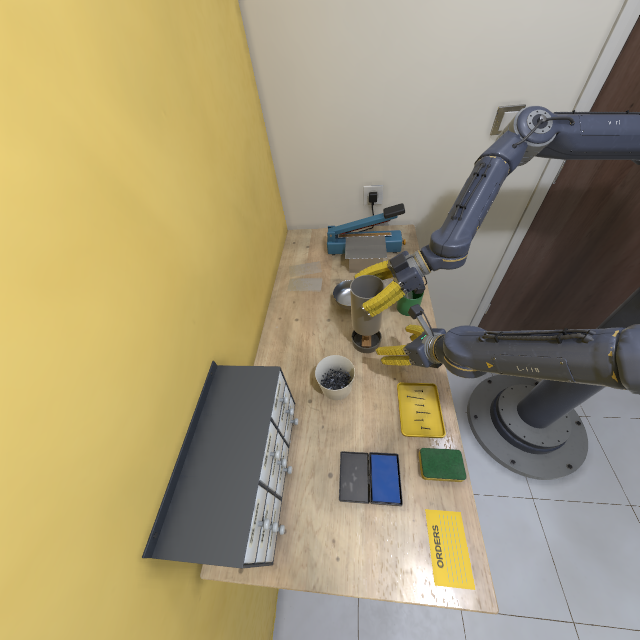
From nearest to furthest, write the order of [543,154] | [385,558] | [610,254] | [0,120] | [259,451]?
[0,120]
[259,451]
[385,558]
[543,154]
[610,254]

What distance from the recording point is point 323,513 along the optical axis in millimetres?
666

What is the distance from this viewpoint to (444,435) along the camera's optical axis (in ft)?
2.404

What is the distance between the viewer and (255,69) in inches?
37.54

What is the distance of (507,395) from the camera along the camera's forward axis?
1504mm

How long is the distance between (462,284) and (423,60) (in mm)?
1045

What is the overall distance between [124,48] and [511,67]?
3.530 ft

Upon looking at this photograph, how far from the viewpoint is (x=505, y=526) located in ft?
4.198

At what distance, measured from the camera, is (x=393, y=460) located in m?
0.708

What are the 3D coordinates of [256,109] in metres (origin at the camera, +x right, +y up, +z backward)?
(-0.217, 0.718, -0.986)

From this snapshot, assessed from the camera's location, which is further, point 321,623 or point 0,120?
point 321,623

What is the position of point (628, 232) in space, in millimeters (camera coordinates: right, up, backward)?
(1382, 392, -1295)

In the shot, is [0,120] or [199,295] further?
[199,295]

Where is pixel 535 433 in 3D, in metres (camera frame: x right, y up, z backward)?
(1.026, -0.541, -1.377)

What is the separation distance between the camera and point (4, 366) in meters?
0.280

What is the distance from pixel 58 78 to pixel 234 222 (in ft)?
1.570

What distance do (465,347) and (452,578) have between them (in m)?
0.464

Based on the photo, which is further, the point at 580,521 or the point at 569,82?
the point at 580,521

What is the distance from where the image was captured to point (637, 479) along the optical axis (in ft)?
4.389

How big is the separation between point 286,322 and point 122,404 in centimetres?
65.2

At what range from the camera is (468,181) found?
0.694 meters

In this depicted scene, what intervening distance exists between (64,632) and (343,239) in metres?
1.187

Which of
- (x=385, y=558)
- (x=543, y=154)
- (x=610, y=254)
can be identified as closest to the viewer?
(x=385, y=558)
